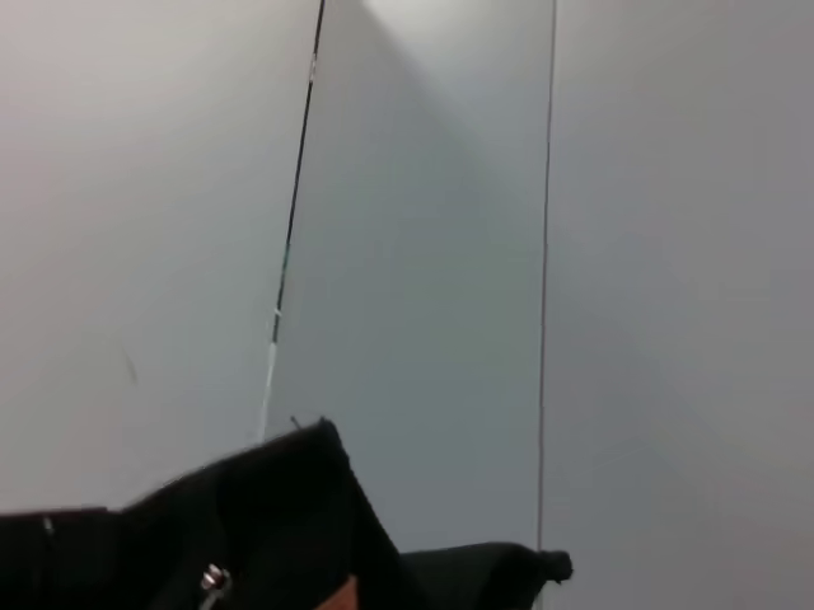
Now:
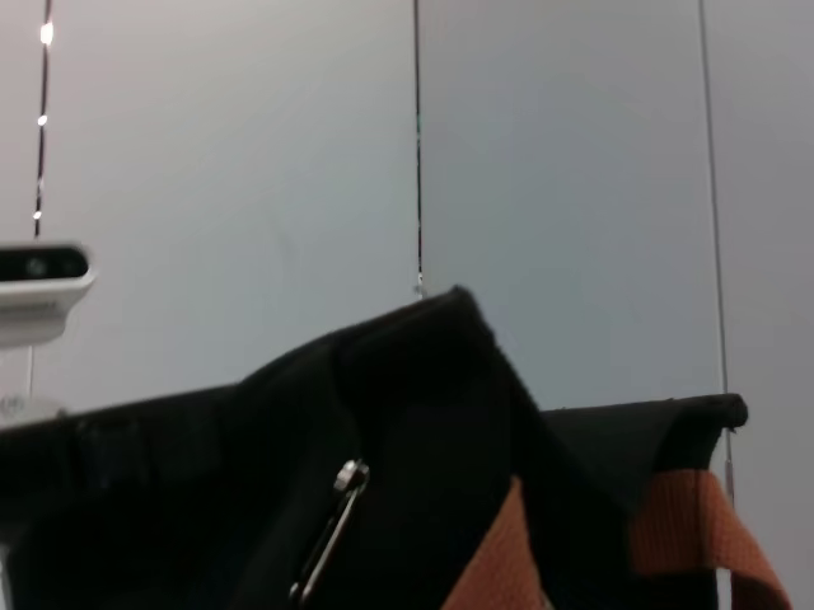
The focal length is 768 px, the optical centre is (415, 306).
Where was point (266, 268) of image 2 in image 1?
[110, 398]
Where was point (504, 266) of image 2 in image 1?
[352, 423]
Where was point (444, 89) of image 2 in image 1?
[314, 253]
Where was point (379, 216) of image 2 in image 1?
[234, 360]
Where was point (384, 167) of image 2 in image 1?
[246, 313]
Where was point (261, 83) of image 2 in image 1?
[140, 218]
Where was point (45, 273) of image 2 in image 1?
out of view
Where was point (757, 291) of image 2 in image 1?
[574, 473]
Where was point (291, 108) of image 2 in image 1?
[165, 246]
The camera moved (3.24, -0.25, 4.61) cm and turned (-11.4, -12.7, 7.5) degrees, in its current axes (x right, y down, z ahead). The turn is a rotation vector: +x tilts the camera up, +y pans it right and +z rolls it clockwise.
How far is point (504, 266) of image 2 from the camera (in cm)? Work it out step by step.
Same point in image 1: (352, 423)
Lens distortion: small
Corrected for the turn = (352, 423) rotated by (11.4, 12.7, -7.5) degrees = (529, 265)
Parallax in x = 529 - 504 = 25 px
Pixels from centre = 529 - 415 = 114 px
Depth = (focal length × move right - pixels from centre × move ahead) / parallax = (768 × 3.24 - 114 × 4.61) / 25 = (2488.32 - 525.54) / 25 = 1962.78 / 25 = 78.5 cm
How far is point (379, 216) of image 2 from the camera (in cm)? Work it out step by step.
Same point in image 1: (234, 360)
Lens distortion: small
Corrected for the turn = (234, 360) rotated by (11.4, 12.7, -7.5) degrees = (406, 219)
Parallax in x = 406 - 379 = 27 px
Pixels from centre = 406 - 415 = -9 px
Depth = (focal length × move right - pixels from centre × move ahead) / parallax = (768 × 3.24 - (-9) × 4.61) / 27 = (2488.32 - (-41.49)) / 27 = 2529.81 / 27 = 93.7 cm
